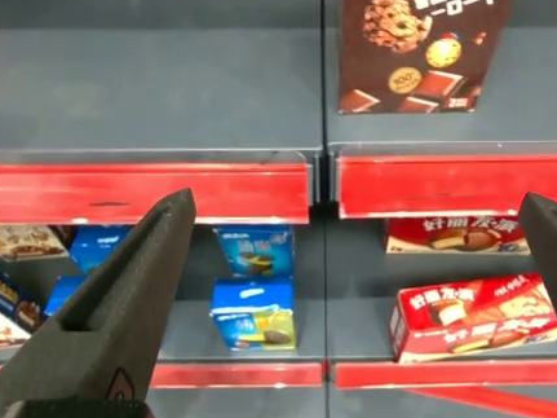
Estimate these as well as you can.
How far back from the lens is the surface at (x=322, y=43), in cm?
Looks like 32.4 centimeters.
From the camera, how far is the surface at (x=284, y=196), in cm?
It's about 26.5 centimeters away.
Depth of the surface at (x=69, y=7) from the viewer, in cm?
Depth: 38.9 centimeters.
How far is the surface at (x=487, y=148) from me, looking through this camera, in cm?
About 24.3 centimeters.
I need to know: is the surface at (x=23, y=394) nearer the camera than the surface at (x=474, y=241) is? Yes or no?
Yes.
